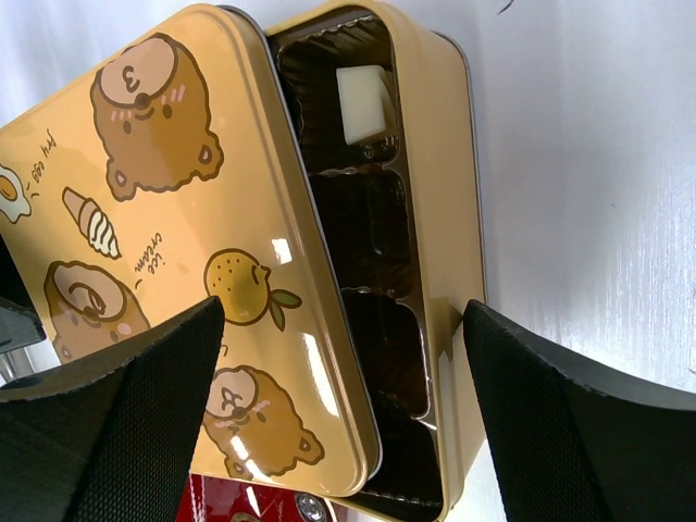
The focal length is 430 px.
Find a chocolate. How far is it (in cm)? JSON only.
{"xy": [364, 100], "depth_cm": 14.9}
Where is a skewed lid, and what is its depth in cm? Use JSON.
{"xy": [164, 218], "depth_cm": 15.8}
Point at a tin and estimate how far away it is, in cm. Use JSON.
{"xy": [440, 163], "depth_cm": 13.2}
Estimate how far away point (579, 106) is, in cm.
14.4
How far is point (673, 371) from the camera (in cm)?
14.6
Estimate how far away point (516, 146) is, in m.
0.16
